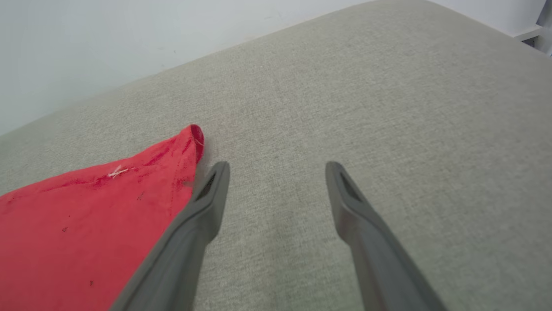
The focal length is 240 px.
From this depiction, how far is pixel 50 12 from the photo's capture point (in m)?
0.415

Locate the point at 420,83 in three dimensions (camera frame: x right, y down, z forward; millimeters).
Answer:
(123, -61, 204)

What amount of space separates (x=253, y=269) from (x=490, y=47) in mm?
283

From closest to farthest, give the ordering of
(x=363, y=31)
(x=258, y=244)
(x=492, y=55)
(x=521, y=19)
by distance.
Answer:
(x=258, y=244)
(x=492, y=55)
(x=363, y=31)
(x=521, y=19)

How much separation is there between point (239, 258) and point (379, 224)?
96mm

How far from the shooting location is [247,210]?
160mm

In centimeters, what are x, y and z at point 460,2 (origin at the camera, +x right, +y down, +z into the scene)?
(42.8, -35.7, 54.4)

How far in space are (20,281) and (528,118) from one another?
378 millimetres

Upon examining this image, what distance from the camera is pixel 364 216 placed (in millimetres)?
77

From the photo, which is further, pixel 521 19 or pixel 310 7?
pixel 521 19

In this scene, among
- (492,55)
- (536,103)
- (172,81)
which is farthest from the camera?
(172,81)

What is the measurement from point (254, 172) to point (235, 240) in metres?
0.050

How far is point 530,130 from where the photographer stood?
0.155 meters

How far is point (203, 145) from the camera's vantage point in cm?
20.9

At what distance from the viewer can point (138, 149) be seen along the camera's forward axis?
228mm

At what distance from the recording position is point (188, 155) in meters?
0.184

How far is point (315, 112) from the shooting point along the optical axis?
8.13 inches

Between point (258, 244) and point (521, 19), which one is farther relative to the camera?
point (521, 19)

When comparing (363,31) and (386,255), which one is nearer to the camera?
(386,255)

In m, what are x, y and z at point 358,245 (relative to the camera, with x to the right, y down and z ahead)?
(0.025, 0.027, 0.073)

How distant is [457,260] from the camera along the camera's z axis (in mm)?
120

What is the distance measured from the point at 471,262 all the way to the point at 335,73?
18.4 cm

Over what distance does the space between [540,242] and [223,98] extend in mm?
255
